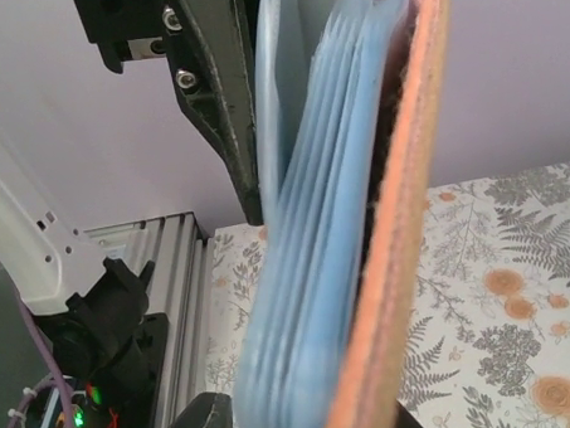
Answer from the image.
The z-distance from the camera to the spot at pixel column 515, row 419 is 0.445 meters.
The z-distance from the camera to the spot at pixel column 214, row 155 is 0.752 meters.
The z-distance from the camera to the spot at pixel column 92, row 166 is 0.753 meters.
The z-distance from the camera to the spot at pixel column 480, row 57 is 0.693 meters.
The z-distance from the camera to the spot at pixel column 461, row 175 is 0.789 meters.
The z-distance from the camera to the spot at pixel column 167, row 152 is 0.747 meters.
